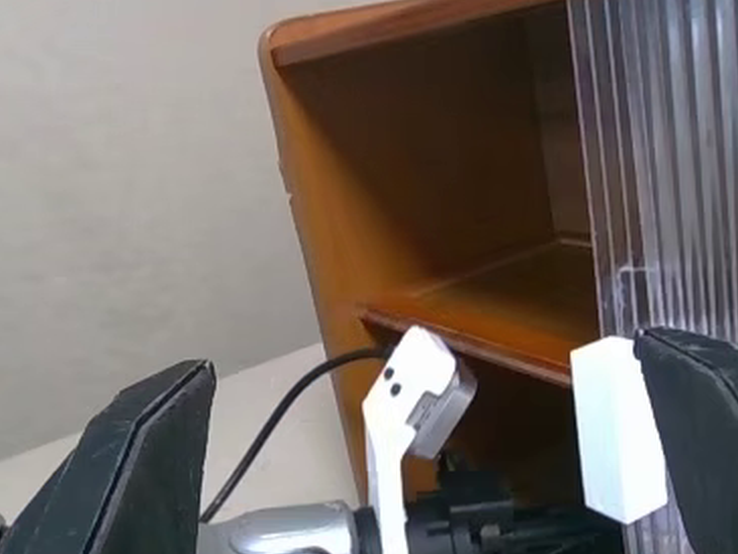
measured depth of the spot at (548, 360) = 31.6 cm.
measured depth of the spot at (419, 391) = 34.3 cm.
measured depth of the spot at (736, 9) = 21.8 cm.
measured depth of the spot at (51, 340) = 81.9 cm.
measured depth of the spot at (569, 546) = 35.4 cm.
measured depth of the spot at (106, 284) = 83.7 cm.
